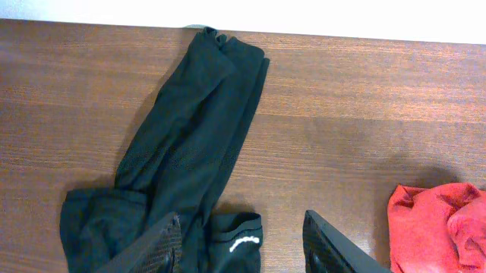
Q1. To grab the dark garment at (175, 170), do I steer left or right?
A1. Easy: left.

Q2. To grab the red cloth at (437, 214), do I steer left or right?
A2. Easy: right.

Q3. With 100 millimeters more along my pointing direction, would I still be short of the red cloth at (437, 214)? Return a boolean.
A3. true

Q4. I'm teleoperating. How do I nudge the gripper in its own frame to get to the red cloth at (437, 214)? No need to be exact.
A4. The fingertips will meet the red cloth at (437, 214) after a gripper-frame move of 0.28 meters to the right, 0.18 meters down and 0.19 meters forward.

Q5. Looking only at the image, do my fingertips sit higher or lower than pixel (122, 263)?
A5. The fingertips are higher in the image.

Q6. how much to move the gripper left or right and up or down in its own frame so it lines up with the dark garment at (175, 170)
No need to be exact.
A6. You'd move 0.10 meters to the left and 0.13 meters down.

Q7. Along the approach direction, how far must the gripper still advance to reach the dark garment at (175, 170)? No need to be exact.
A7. The dark garment at (175, 170): 0.23 meters.

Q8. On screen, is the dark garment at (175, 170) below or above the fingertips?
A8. In the image, the dark garment at (175, 170) is above the fingertips.

